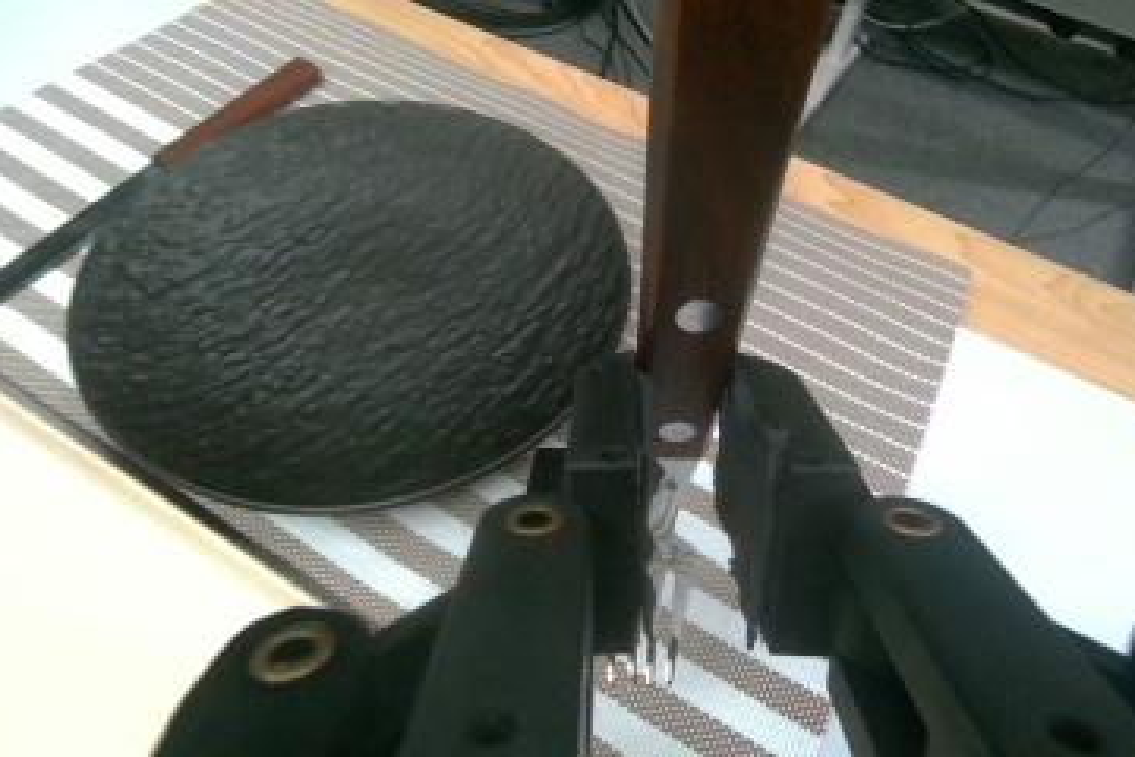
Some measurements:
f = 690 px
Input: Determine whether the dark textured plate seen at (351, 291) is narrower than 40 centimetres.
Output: yep
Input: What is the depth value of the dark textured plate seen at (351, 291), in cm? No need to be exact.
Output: That's 28 centimetres.
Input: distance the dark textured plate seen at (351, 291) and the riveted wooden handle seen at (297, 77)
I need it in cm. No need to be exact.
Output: Best guess: 15 centimetres.
